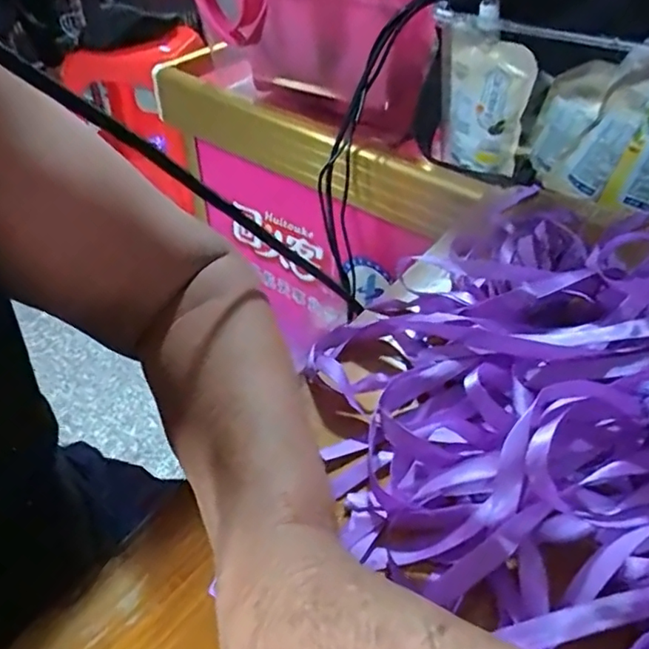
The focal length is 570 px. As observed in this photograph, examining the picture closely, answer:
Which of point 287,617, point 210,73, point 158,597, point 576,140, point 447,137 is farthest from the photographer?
point 210,73

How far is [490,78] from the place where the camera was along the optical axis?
474 millimetres

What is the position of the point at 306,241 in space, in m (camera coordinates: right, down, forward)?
(-0.022, -0.101, 0.710)

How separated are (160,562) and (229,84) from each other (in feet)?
2.004

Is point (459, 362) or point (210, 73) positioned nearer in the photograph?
point (459, 362)

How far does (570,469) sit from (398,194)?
1.240 feet

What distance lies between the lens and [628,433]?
0.240m

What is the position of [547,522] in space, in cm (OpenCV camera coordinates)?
(9.2, 8.2, 23.5)

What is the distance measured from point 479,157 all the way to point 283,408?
1.298 feet

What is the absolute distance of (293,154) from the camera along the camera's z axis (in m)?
0.613

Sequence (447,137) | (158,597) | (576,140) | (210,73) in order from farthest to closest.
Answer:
(210,73)
(447,137)
(576,140)
(158,597)

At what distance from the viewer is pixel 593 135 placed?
0.473 m

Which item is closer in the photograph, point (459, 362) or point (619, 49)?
point (459, 362)

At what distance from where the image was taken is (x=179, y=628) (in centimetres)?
21.4

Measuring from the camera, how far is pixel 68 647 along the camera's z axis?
0.212 m

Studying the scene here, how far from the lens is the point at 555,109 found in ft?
1.615

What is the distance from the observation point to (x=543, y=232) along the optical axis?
37.1cm

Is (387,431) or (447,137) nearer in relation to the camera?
(387,431)

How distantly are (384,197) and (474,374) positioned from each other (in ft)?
1.107

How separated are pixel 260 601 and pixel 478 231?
0.321m

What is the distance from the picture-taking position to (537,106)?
492 millimetres

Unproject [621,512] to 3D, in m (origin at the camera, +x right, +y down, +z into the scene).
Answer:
(0.116, 0.074, 0.224)
